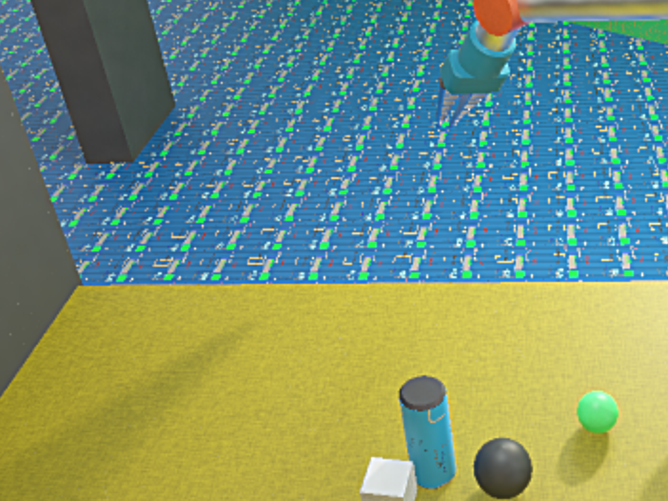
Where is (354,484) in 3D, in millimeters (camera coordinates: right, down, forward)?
(27, 274, 1108)

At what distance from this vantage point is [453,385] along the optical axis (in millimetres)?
1209

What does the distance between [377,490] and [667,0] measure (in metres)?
0.61

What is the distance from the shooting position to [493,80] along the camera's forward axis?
124.1cm

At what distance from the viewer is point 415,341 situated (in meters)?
1.29

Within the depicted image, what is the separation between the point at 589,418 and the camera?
1079 millimetres

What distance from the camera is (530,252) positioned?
2773 mm

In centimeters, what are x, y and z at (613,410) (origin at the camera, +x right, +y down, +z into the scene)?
(33.2, 18.9, 107.8)

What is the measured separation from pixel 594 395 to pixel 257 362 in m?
0.47

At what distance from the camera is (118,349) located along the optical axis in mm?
1387

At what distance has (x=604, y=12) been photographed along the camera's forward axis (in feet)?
3.24

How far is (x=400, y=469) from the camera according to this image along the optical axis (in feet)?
3.44

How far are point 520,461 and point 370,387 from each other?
10.69 inches
